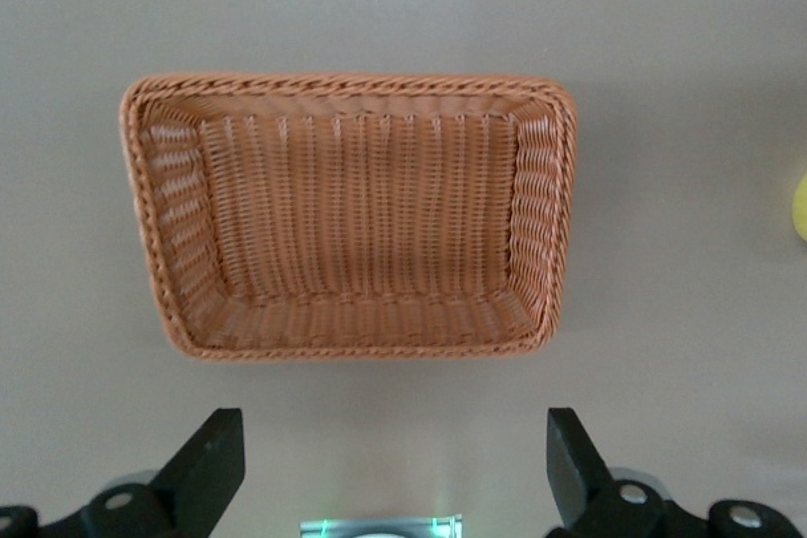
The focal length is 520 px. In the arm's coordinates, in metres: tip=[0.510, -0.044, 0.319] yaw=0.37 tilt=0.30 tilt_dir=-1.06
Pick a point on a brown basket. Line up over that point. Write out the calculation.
Brown basket: at (328, 215)
Spot straight below the gripper: (399, 162)
Gap right in the picture ≈ -0.067 m
Gap up in the picture ≈ -0.047 m
Picture right, in the arm's axes = (cos(yaw), sin(yaw)) = (cos(0.37), sin(0.37)) = (0.932, 0.362)
Picture up, in the arm's axes = (-sin(yaw), cos(yaw)) = (-0.362, 0.932)
Move = gap right · picture right + gap up · picture up = -0.067 · (0.932, 0.362) + (-0.047) · (-0.362, 0.932) = (-0.045, -0.068) m
Target = tip + move = (0.510, -0.044) + (-0.045, -0.068) = (0.465, -0.112) m
Distance to move = √((-0.045)² + (-0.068)²) = 0.082 m
Lined up to begin with (within 0.02 m)? 0.082 ≥ 0.02, so no
